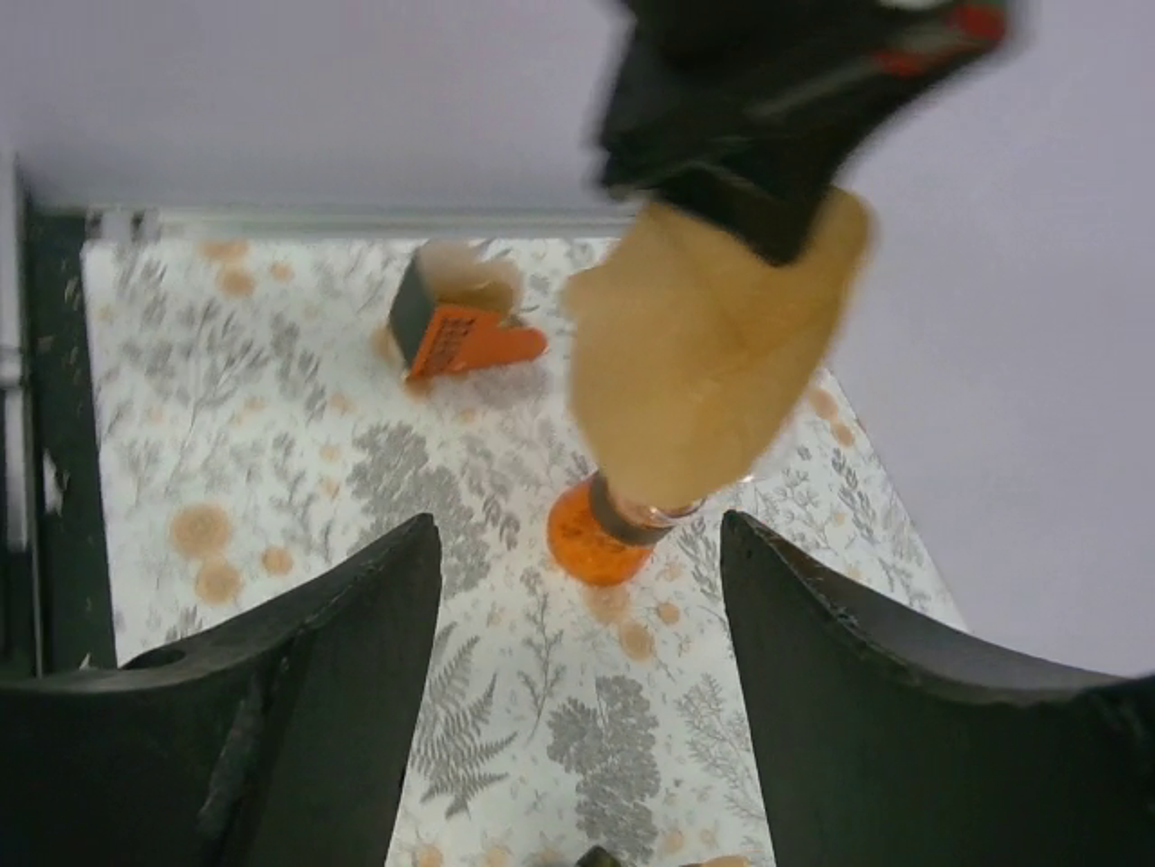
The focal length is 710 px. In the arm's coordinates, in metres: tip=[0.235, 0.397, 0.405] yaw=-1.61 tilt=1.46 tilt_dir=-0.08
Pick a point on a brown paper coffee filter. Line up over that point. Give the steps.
Brown paper coffee filter: at (699, 338)
Going straight down, the gripper lands at: (389, 784)
Gap right in the picture ~ 0.059 m
Gap up in the picture ~ 0.103 m
Picture right, in the arm's axes = (cos(yaw), sin(yaw)) = (cos(-1.61), sin(-1.61)) = (-0.039, -0.999)
Picture up, in the arm's axes = (-sin(yaw), cos(yaw)) = (0.999, -0.039)
Move = gap right * picture right + gap up * picture up = 0.059 * (-0.039, -0.999) + 0.103 * (0.999, -0.039) = (0.101, -0.063) m
Goal = tip + move = (0.235, 0.397) + (0.101, -0.063) = (0.336, 0.334) m
Length of the move = sqrt(0.101**2 + (-0.063)**2) = 0.119 m
Lined up to begin with (within 0.02 m)? 0.119 >= 0.02, so no
